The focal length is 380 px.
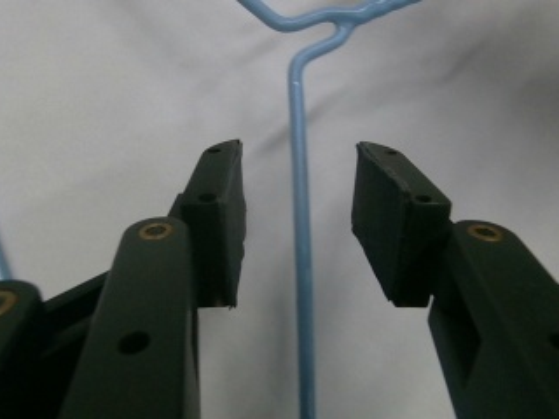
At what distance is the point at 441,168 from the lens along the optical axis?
0.16 meters

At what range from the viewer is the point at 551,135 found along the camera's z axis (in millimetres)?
181

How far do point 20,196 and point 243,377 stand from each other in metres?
0.09

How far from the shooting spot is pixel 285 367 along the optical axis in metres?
0.12

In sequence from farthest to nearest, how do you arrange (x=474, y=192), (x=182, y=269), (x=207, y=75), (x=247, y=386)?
(x=474, y=192)
(x=207, y=75)
(x=247, y=386)
(x=182, y=269)

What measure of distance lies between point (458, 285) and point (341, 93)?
103 millimetres

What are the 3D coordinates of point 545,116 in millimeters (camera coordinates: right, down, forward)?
(129, -45, 183)

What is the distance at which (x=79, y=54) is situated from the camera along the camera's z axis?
0.414ft

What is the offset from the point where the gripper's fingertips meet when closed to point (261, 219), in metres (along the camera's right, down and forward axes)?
(-0.011, 0.008, 0.022)

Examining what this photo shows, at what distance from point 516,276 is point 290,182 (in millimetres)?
84

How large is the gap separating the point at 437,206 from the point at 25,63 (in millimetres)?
130

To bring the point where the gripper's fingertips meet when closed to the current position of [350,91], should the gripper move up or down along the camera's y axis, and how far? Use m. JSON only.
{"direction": "up", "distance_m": 0.043}

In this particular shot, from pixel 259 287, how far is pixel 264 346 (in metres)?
0.02

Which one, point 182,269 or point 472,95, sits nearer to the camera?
point 182,269

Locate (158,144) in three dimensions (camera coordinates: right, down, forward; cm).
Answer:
(-4.0, -2.2, 12.6)

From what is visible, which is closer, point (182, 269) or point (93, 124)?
point (182, 269)

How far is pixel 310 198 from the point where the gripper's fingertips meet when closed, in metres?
0.03

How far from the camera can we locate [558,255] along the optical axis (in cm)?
16.4

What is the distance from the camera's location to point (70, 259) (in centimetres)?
11.0

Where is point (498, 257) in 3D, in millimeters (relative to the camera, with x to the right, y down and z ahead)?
(39, 9, 67)

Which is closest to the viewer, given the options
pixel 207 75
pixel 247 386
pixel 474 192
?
pixel 247 386

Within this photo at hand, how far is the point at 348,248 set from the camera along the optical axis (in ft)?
0.45

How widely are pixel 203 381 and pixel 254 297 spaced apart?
29 mm

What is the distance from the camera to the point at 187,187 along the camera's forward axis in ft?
0.26

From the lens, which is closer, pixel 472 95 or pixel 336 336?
pixel 336 336

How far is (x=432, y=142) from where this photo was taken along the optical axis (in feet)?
0.52

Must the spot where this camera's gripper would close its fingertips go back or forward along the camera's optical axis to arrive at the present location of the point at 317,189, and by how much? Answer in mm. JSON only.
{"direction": "forward", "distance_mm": 31}
